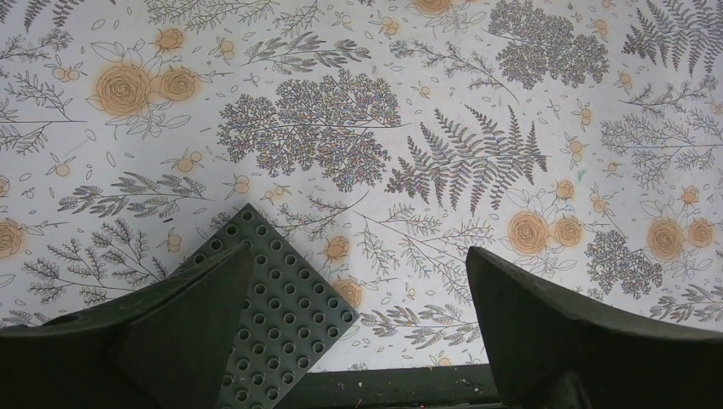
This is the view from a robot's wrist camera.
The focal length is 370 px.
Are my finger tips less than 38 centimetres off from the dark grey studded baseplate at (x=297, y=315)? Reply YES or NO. YES
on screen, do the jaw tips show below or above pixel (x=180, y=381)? above
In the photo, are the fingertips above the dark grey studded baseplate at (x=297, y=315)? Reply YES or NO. YES
